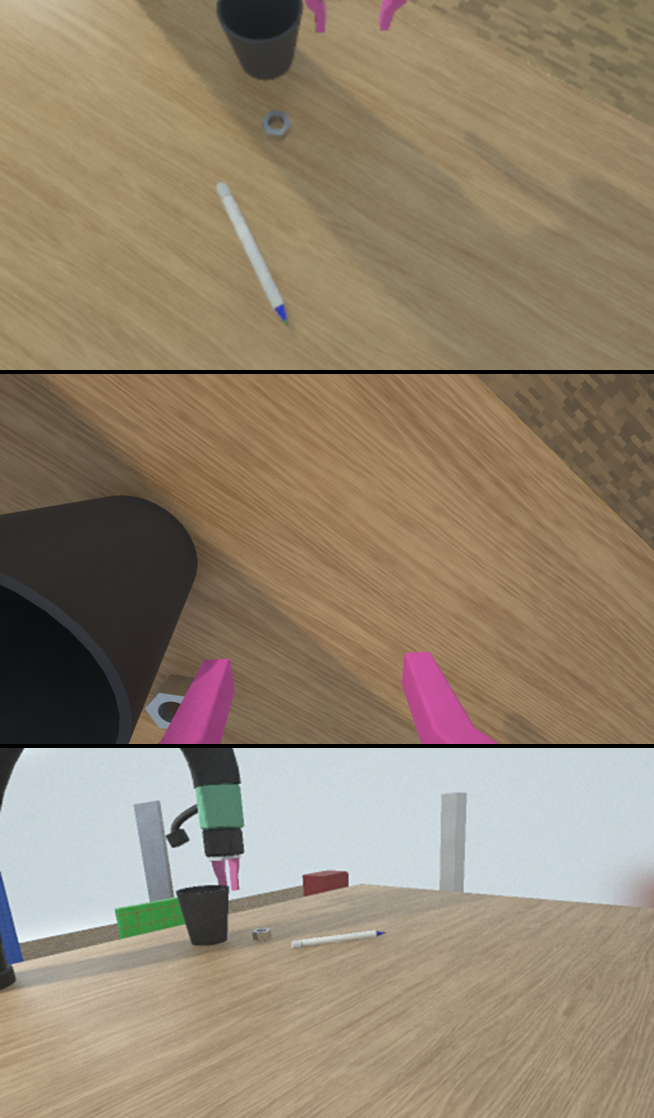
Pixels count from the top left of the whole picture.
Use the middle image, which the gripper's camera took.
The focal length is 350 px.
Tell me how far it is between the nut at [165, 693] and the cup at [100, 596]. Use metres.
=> Around 0.113 metres, point to point.
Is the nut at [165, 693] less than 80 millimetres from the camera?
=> no
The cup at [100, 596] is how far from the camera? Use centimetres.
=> Looks like 8.5 centimetres.
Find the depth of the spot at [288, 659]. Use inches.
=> Roughly 7.3 inches from the viewpoint.
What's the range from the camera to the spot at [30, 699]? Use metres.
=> It's about 0.120 metres away.
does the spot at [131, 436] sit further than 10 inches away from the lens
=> no
